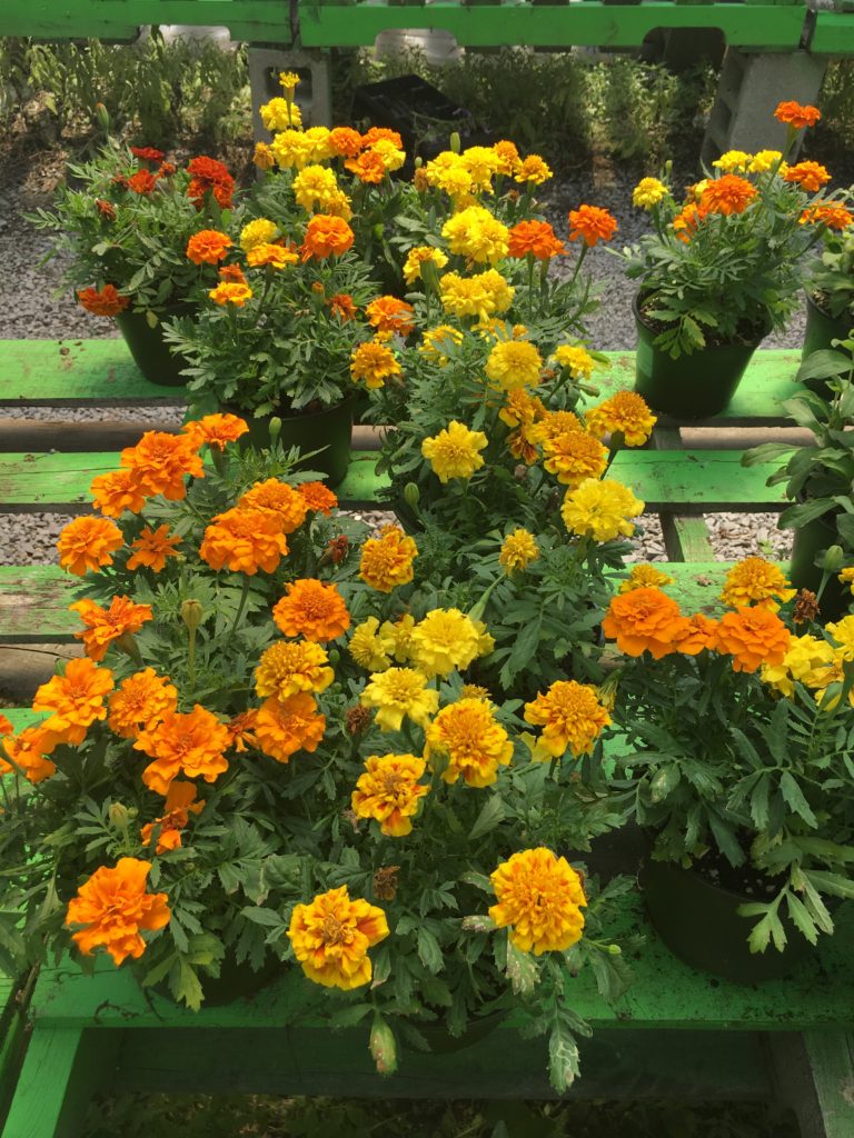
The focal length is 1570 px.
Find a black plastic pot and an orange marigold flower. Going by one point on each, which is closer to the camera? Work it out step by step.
Black plastic pot: pixel (713, 927), depth ≈ 91.7 cm
Orange marigold flower: pixel (117, 910), depth ≈ 77.6 cm
Comparison: 77.6 < 91.7
Closer: orange marigold flower
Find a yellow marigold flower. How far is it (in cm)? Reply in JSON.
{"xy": [336, 938], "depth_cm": 76.0}
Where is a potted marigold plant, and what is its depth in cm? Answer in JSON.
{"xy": [138, 241], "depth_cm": 126.9}
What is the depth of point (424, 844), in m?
0.860
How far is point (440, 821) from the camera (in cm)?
87.1
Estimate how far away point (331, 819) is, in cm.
89.5
